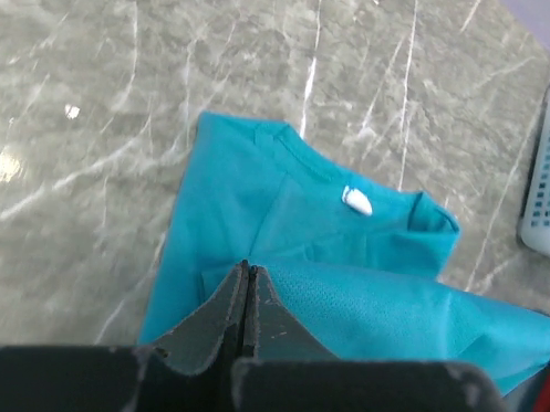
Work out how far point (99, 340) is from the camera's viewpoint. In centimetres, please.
24.1 centimetres.

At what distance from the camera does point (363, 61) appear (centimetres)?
34.5 centimetres.

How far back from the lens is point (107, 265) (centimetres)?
24.3 centimetres.

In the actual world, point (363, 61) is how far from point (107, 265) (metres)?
0.243 metres.

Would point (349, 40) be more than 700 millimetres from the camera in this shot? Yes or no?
No.

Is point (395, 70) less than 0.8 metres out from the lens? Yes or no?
Yes.

